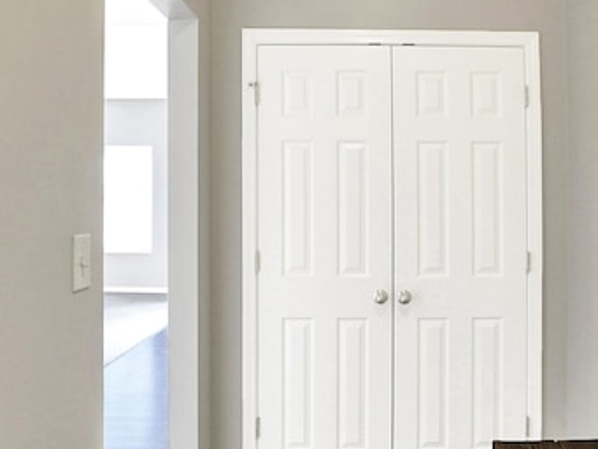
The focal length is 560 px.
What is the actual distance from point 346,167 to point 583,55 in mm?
1094

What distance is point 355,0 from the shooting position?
2431mm

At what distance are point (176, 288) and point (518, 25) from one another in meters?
1.85

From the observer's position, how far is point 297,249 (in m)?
2.50

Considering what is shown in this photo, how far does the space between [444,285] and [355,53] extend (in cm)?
109

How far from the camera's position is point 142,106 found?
23.9 ft

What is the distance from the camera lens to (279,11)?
2.46 m

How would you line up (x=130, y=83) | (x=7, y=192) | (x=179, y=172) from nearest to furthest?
(x=7, y=192)
(x=179, y=172)
(x=130, y=83)

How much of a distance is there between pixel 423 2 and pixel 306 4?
52 cm

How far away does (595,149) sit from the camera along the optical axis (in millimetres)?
2066

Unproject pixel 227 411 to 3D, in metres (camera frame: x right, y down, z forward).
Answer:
(-0.30, 0.82, 2.56)

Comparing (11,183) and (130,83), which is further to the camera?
(130,83)

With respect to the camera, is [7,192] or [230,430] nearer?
[7,192]

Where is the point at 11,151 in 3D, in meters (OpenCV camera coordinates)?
(-0.52, -0.14, 1.09)

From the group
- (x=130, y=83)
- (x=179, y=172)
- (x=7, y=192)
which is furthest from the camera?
(x=130, y=83)

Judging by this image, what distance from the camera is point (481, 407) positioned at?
2.44 m

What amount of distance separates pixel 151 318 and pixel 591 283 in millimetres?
5208

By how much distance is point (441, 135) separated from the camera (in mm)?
2406

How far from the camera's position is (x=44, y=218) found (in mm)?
1218

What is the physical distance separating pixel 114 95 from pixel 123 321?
2.44 meters

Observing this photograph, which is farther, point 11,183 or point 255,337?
point 255,337

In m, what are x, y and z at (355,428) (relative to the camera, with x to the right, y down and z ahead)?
(0.26, 0.90, 2.50)

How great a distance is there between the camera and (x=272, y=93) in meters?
2.47
